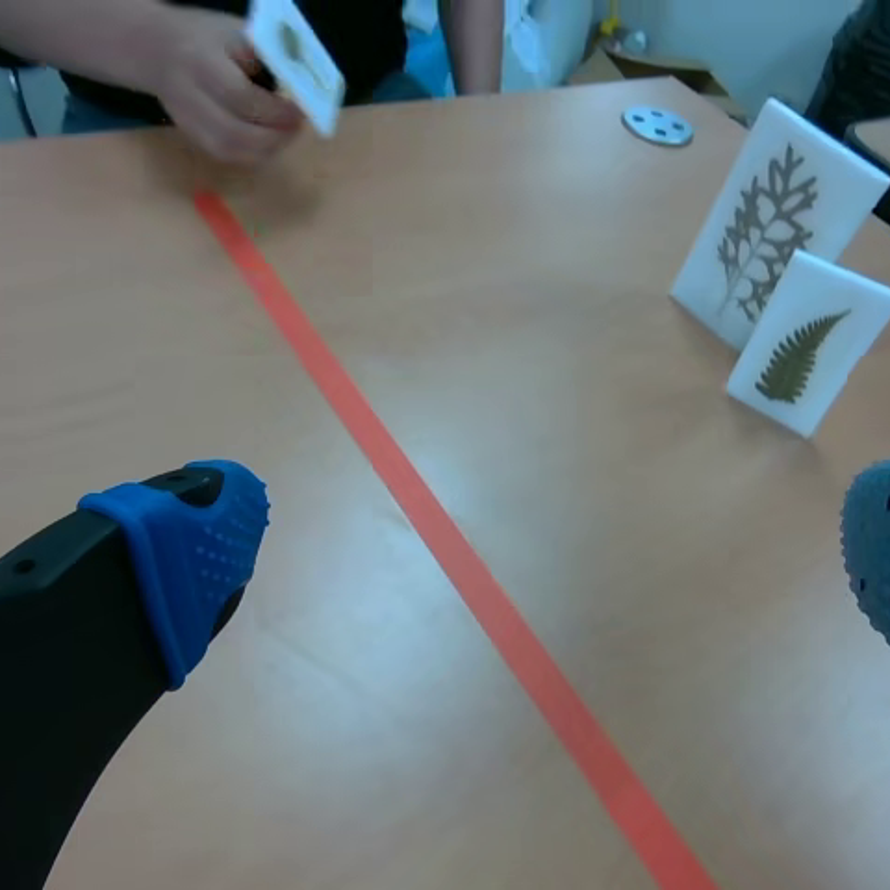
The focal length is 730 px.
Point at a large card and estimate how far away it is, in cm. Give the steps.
Pixel: (774, 223)
Edges: (703, 323), (832, 137)
Size in the image = sqrt((832 - 703)^2 + (323 - 137)^2) = 226 px
True size ≈ 14.8 cm
Distance = focal length * true size / size in the image = 730 * 14.8 / 226 = 47.8 cm
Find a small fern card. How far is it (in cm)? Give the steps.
Pixel: (811, 342)
Edges: (762, 317), (854, 365)
Size in the image = sqrt((854 - 762)^2 + (365 - 317)^2) = 104 px
True size ≈ 6.2 cm
Distance = focal length * true size / size in the image = 730 * 6.2 / 104 = 43.5 cm
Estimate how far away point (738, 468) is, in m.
0.446
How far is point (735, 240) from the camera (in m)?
0.492
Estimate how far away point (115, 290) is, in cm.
43.3
